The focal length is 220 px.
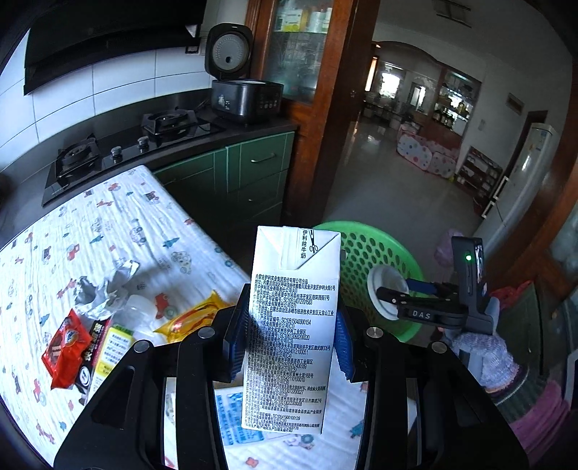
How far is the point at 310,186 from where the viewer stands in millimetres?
1183

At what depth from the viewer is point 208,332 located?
0.252ft

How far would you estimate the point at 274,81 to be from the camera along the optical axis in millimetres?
1035

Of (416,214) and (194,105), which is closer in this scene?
(194,105)

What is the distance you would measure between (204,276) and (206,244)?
2.46 inches

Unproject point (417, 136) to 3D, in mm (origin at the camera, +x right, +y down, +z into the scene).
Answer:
(2346, -1806, 3386)

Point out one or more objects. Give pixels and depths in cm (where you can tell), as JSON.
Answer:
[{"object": "gas hob", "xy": [126, 145], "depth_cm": 62.6}, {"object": "white milk carton", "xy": [293, 333], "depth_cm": 9.2}, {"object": "rice cooker", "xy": [238, 87], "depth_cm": 74.2}, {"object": "yellow packet", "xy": [192, 318], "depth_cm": 20.9}, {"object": "red snack wrapper", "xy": [63, 351]}, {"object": "cup", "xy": [390, 278], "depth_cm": 31.4}]

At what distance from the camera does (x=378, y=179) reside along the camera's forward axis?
2.466 metres

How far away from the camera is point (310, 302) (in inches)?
3.78

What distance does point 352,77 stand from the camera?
0.863m

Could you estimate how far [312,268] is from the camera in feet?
0.331

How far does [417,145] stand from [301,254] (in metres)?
3.936

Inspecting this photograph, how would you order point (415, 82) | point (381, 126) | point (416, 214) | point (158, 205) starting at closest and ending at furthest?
1. point (158, 205)
2. point (416, 214)
3. point (415, 82)
4. point (381, 126)

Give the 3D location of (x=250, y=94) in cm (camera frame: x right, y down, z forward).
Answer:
(-15.9, -55.3, 75.8)

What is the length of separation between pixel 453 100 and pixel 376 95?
2.082 m

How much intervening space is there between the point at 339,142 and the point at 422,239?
1219 millimetres

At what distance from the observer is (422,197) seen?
236.7 cm

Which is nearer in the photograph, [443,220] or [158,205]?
[158,205]
